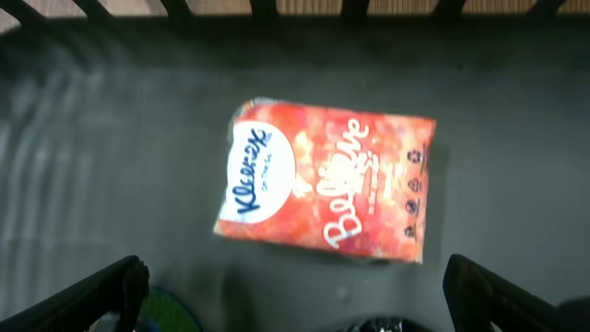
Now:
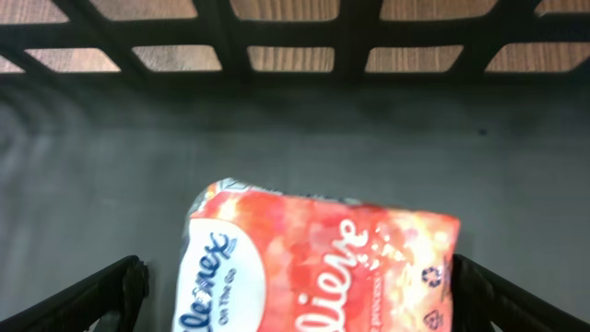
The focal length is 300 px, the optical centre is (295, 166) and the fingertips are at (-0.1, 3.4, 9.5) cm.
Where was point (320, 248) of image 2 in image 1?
[333, 138]
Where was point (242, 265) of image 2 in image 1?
[277, 150]
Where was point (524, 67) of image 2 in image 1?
[493, 8]
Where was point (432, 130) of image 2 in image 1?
[420, 64]
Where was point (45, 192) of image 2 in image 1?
[103, 121]
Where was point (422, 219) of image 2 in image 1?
[408, 119]
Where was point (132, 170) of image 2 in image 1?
[174, 101]
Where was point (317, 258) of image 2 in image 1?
[332, 145]
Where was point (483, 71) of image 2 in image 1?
[460, 11]
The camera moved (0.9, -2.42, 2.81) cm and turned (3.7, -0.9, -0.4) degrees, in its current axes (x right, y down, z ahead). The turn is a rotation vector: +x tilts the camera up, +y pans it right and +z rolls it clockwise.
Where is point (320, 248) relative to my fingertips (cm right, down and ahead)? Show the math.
Same point in image 1: (333, 138)
Lens distortion: small
Corrected for the turn = (333, 138) rotated by (-3.7, 0.9, 0.4) degrees = (338, 158)
Parallax in y = 158 - 248 = -90 px
Pixels from centre = 158 - 166 = -8 px
Depth = (focal length · move down - pixels from centre · move ahead) / parallax = (300 · (-2.42) - (-8) · 2.81) / (-90) = (-726 - (-22.48)) / (-90) = -703.52 / (-90) = 7.8 cm
Right of the camera = (x - centre x) · depth / focal length = (320 - 295) · 7.8 / 300 = 0.7 cm
Down from the camera = (y - centre y) · depth / focal length = (248 - 166) · 7.8 / 300 = 2.1 cm
Offset = (right, down, depth) - fingertips = (0.7, 2.1, 7.8) - (-0.1, 3.4, 9.5) = (0.8, -1.3, -1.7) cm
Would closing now pinch that exact spot? no
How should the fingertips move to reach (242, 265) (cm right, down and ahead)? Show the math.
Same point in image 1: (277, 150)
Lens distortion: small
Corrected for the turn = (277, 150) rotated by (-3.7, 0.9, 0.4) degrees = (282, 169)
Parallax in y = 169 - 265 = -96 px
Pixels from centre = 169 - 166 = 3 px
Depth = (focal length · move down - pixels from centre · move ahead) / parallax = (300 · (-2.42) - 3 · 2.81) / (-96) = (-726 - 8.43) / (-96) = -734.43 / (-96) = 7.7 cm
Right of the camera = (x - centre x) · depth / focal length = (242 - 295) · 7.7 / 300 = -1.4 cm
Down from the camera = (y - centre y) · depth / focal length = (265 - 166) · 7.7 / 300 = 2.5 cm
Offset = (right, down, depth) - fingertips = (-1.4, 2.5, 7.7) - (-0.1, 3.4, 9.5) = (-1.3, -0.9, -1.8) cm
Would closing now pinch that exact spot? maybe
